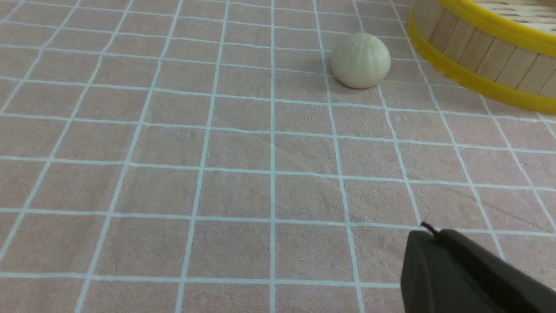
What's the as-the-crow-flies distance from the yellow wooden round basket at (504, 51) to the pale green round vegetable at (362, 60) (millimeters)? 122
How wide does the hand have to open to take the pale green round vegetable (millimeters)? 50
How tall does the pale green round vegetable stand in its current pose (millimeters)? 39
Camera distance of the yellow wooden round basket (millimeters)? 333
